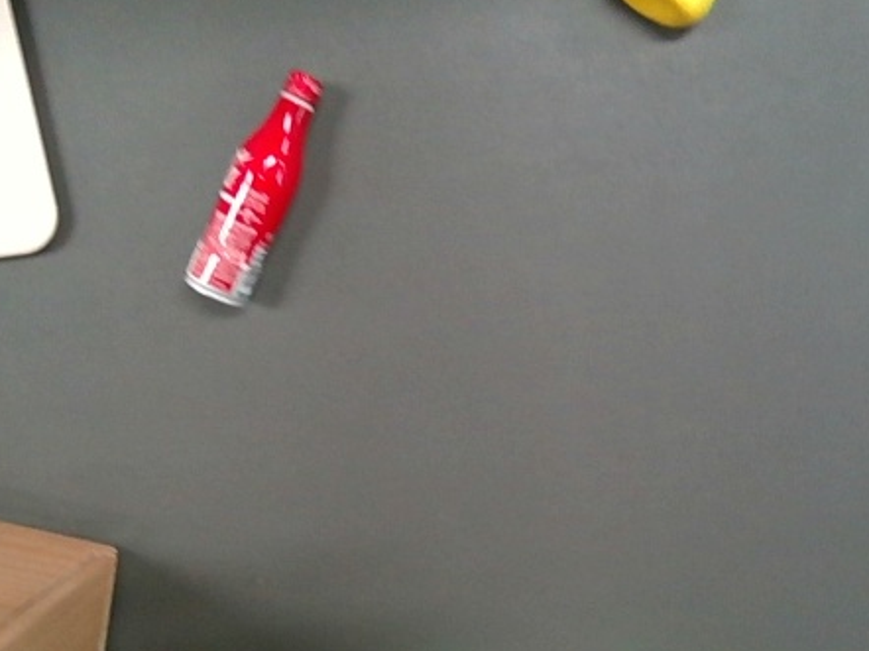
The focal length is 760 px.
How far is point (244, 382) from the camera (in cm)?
66.6
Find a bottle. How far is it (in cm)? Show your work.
Position in the image: (225, 268)
Edges: (211, 298), (307, 74)
Apparent size = √((307 - 211)² + (298 - 74)²) = 244 px
Actual size ≈ 18.9 cm
Depth = focal length × actual size / apparent size = 760 × 18.9 / 244 = 58.9 cm
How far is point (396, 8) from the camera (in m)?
0.602
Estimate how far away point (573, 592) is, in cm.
70.8
